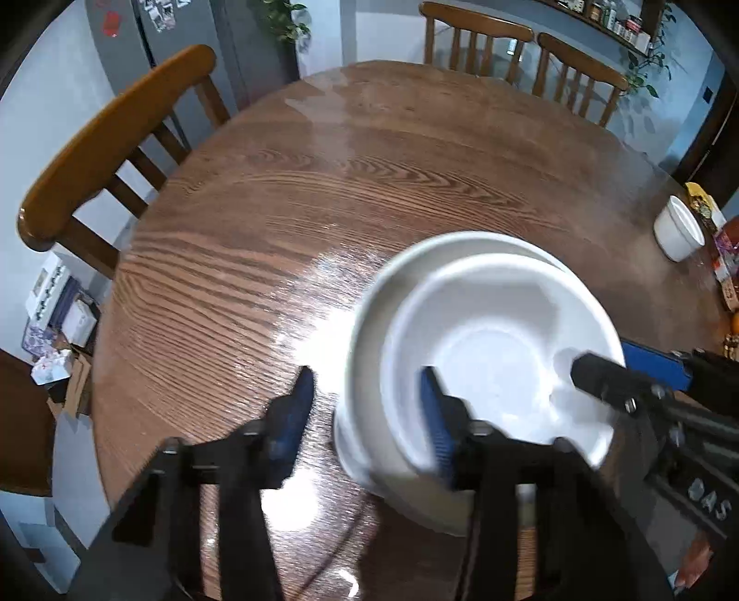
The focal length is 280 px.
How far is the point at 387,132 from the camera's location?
0.291 metres

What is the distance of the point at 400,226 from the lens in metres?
0.227

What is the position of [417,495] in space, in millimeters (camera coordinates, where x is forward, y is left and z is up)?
(93, -19, -76)

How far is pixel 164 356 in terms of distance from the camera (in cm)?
17.7

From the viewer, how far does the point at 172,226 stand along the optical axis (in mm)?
234

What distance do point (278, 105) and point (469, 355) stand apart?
1.406ft

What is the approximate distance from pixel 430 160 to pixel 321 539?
340 millimetres

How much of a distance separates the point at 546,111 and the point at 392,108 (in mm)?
318

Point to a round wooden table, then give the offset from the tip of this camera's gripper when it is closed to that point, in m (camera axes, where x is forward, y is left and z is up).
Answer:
[324,194], offset (0.113, 0.043, 0.134)

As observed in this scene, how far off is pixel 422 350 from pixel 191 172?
1.109 ft

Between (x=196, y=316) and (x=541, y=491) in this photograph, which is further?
(x=196, y=316)

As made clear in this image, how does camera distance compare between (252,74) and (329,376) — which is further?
(252,74)

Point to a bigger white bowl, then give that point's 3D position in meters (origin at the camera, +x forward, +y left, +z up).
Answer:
(370, 323), at (0.119, 0.000, -0.009)

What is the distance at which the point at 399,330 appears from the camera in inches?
4.84

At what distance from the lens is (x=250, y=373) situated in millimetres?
175

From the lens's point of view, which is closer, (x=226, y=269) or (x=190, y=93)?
(x=226, y=269)

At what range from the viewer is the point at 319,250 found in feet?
0.709

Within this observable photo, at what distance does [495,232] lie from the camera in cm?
22.6

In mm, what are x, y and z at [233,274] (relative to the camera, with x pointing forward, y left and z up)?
(207, 110, 23)
